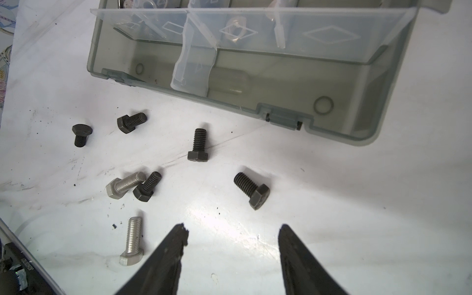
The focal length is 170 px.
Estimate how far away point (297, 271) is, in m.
0.070
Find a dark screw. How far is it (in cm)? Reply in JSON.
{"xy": [258, 193], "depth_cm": 14.5}
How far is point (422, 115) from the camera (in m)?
0.123
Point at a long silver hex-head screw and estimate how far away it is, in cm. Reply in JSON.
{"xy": [131, 256], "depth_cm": 20.6}
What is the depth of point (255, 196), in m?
0.147
